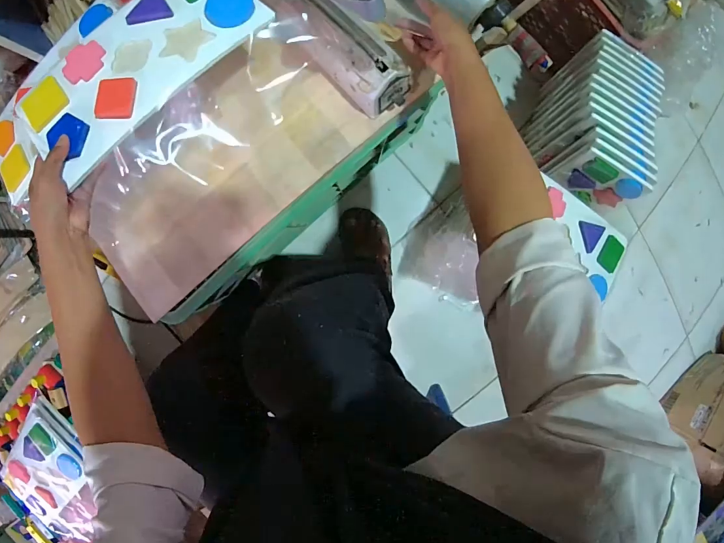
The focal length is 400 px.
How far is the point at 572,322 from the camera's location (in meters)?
0.245

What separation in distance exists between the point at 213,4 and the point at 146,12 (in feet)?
0.275

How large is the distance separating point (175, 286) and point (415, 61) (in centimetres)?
49.1

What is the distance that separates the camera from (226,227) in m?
0.562

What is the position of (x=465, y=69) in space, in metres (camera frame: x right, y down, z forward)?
(0.123, -0.222, 0.399)

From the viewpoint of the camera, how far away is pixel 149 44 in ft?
1.136

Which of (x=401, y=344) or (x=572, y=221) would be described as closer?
(x=572, y=221)

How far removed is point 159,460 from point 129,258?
14.36 inches

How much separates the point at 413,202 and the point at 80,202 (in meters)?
0.676

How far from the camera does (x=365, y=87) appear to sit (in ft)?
1.550

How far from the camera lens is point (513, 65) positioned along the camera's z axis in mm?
813

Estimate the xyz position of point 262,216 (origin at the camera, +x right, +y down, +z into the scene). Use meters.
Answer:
(-0.140, -0.078, 0.554)

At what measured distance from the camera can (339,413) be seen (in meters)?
0.365

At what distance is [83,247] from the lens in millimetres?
323

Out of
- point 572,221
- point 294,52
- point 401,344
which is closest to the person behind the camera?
point 294,52

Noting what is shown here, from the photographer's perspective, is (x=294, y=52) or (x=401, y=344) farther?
(x=401, y=344)

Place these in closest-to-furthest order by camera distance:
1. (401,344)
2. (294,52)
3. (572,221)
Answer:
(294,52) < (572,221) < (401,344)

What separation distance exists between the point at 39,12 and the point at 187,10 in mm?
404

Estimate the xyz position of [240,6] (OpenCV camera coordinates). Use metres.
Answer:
(-0.122, -0.289, 0.354)

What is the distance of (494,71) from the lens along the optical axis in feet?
2.671

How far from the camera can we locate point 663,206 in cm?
85.4

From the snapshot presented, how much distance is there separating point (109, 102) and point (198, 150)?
0.641 feet
